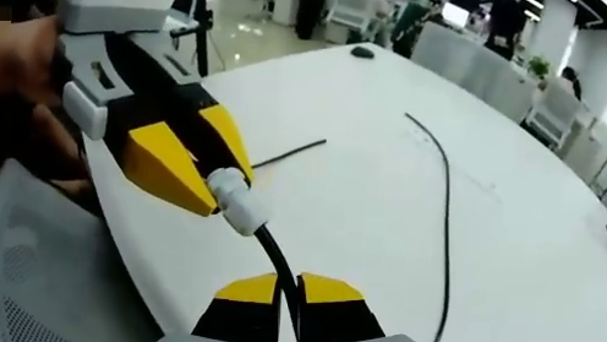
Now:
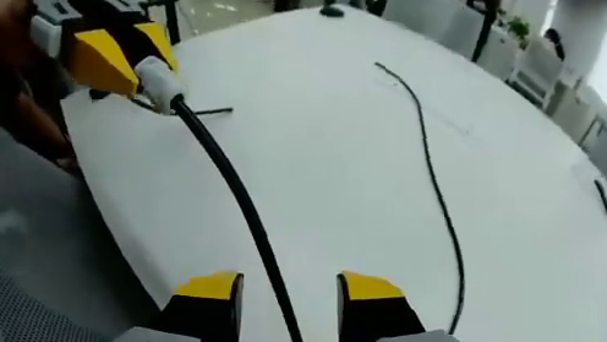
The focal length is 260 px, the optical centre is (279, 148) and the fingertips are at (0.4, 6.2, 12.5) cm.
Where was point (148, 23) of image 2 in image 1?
[213, 106]
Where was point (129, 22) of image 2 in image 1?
[193, 108]
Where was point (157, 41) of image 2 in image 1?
[227, 137]
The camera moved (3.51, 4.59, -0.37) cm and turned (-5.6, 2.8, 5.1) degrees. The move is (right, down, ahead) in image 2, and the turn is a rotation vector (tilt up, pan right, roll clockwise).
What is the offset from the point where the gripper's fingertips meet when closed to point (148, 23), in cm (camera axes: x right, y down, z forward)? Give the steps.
Same point in image 1: (213, 106)
Lens distortion: too large to triangulate
Depth by eye ~ 14.2 cm
Right of the camera ~ -8.7 cm
Down from the camera ~ -8.3 cm
From the fingertips = (right, down, depth) - fingertips = (-8.7, -8.3, 14.2) - (0.4, 6.2, 12.5) = (-9.1, -14.5, 1.7) cm
Between the fingers? no
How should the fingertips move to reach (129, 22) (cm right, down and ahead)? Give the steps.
Same point in image 1: (193, 108)
Lens distortion: too large to triangulate
Depth by eye ~ 13.3 cm
Right of the camera ~ -9.8 cm
Down from the camera ~ -8.2 cm
From the fingertips = (right, down, depth) - fingertips = (-9.8, -8.2, 13.3) - (0.4, 6.2, 12.5) = (-10.2, -14.4, 0.8) cm
Between the fingers? no
